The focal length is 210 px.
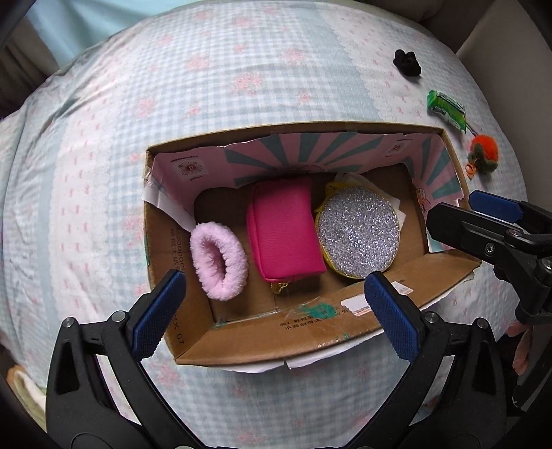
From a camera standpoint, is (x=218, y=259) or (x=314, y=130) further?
(x=218, y=259)

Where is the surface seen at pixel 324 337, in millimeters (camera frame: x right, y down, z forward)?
(35, 92, 135)

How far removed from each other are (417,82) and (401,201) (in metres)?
0.296

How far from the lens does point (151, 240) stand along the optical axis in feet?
0.455

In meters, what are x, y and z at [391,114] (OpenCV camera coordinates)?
(0.193, -0.163, 0.291)

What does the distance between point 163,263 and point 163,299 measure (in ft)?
0.239

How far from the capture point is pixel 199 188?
0.734 feet

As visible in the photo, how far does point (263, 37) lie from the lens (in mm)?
309

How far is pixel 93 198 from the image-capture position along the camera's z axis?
23.3 centimetres

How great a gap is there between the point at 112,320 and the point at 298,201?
179mm

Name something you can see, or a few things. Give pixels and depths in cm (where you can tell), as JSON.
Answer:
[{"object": "green packet", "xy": [445, 107]}, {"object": "fluffy pink ring", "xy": [218, 264]}, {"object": "orange pompom charm", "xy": [483, 157]}, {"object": "magenta pouch", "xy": [284, 229], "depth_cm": 19.8}, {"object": "open cardboard box", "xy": [310, 331], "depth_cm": 14.6}]

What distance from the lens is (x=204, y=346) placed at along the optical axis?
0.141 meters

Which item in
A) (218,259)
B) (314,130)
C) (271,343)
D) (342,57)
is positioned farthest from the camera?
(342,57)

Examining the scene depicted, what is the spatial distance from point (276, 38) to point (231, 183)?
317 mm

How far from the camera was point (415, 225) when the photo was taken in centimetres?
25.2

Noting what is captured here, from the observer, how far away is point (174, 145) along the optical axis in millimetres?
154

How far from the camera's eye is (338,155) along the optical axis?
0.694 feet

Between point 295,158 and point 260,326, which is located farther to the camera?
point 295,158
